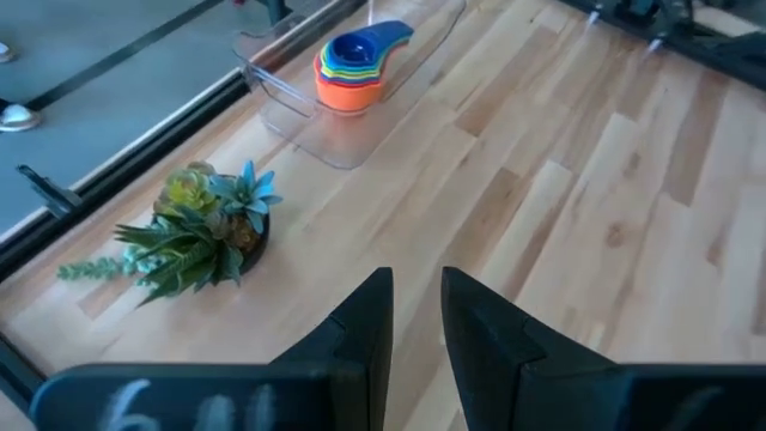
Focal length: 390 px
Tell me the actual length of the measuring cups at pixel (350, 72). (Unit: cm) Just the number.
11.4

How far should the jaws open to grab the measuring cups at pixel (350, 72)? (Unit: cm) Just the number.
7.3

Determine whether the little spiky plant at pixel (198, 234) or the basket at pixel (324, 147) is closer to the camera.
little spiky plant

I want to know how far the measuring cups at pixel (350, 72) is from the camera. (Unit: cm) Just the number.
43.5

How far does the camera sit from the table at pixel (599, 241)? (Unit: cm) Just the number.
44.0

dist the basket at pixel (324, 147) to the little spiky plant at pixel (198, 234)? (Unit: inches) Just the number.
8.5

